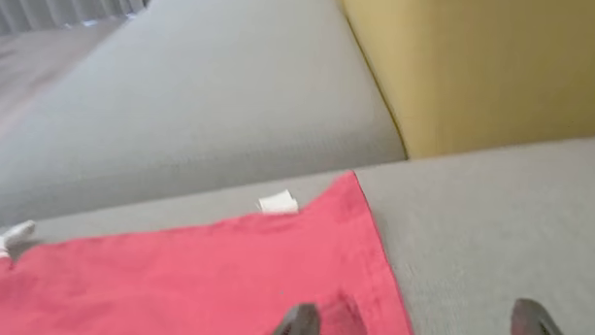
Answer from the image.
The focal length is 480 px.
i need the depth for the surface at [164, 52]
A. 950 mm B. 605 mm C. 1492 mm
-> A. 950 mm
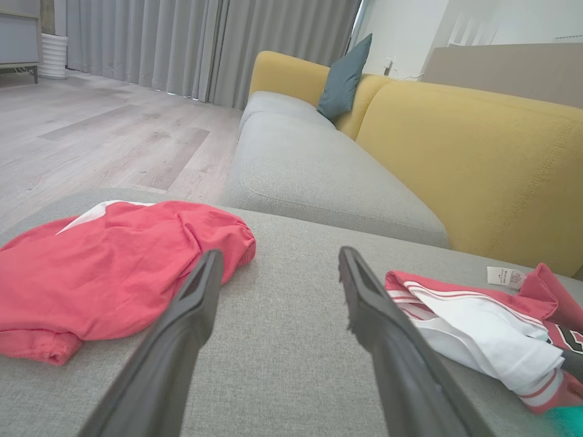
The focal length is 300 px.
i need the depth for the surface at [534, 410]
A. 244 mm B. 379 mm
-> A. 244 mm
